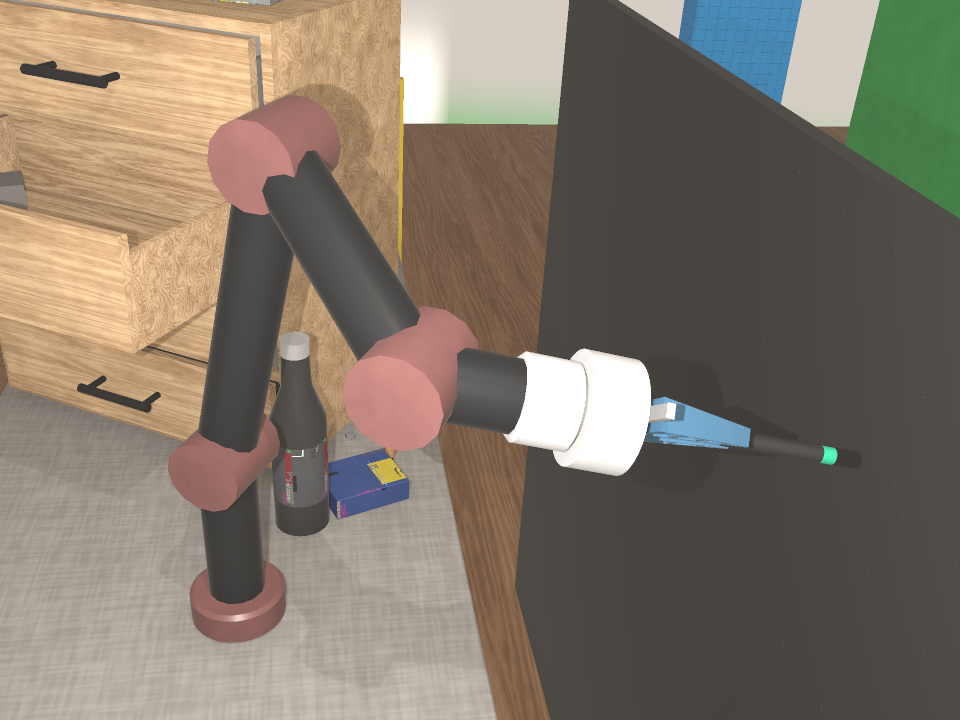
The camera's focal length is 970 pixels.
For this image, determine the depth of pixel (x=63, y=343).
Answer:
47.4 in
Which is closest to the camera between the bottle at (x=299, y=444) and the marker at (x=790, y=449)?
Answer:
the marker
How far into the scene is pixel (x=564, y=325), counting from the camera?
Answer:
69.7 in
Range to pixel (x=166, y=433)?
Answer:
47.3 in
If I'm looking through this camera, how far away is pixel (x=281, y=463)?
Answer:
40.4 in
From where this photo was taken, how far away is pixel (x=685, y=139)?
Answer:
45.9 in
